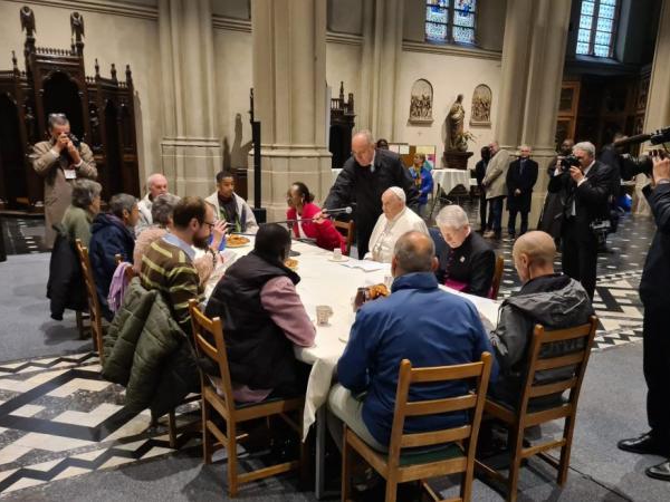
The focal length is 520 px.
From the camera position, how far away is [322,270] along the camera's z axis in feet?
11.5

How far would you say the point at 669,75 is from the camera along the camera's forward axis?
10.6m

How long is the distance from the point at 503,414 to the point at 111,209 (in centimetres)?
289

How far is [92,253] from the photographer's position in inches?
137

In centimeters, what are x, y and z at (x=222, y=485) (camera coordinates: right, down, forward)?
(-52, 109, 243)

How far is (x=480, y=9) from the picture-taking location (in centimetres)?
1416

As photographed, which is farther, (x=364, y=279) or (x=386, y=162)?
(x=386, y=162)

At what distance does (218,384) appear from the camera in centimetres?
237

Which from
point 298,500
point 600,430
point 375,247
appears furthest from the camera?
point 375,247

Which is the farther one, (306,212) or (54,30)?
(54,30)

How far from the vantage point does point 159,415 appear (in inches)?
97.6

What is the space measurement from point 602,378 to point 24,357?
13.5 feet

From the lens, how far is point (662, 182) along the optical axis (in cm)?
237

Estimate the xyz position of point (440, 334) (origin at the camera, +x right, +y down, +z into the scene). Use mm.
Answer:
(371, 292, 1827)

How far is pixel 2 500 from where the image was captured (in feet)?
7.62

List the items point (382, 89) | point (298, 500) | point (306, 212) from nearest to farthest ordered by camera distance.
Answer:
point (298, 500) < point (306, 212) < point (382, 89)

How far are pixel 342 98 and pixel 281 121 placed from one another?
5241 millimetres

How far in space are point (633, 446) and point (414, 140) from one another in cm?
1148

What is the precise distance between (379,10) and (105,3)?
6.01m

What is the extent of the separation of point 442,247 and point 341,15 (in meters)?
10.3

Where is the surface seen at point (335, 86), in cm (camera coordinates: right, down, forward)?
(1, -394, 1244)

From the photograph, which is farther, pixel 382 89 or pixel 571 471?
pixel 382 89

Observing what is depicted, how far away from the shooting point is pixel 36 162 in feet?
16.1
